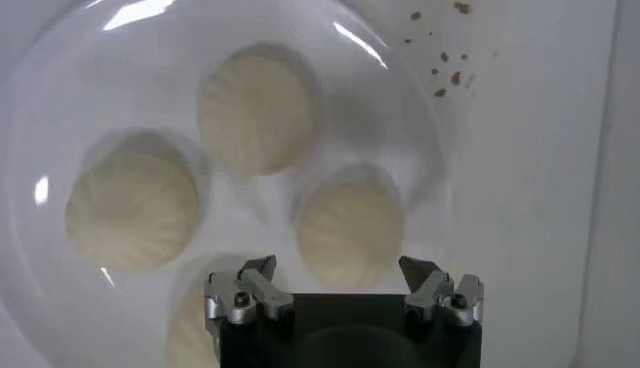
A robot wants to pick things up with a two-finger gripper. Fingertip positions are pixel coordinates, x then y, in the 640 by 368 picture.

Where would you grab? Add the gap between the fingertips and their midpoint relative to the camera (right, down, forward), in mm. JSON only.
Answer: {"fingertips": [[104, 150], [176, 263]], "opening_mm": 90, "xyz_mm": [-126, 16, 225]}

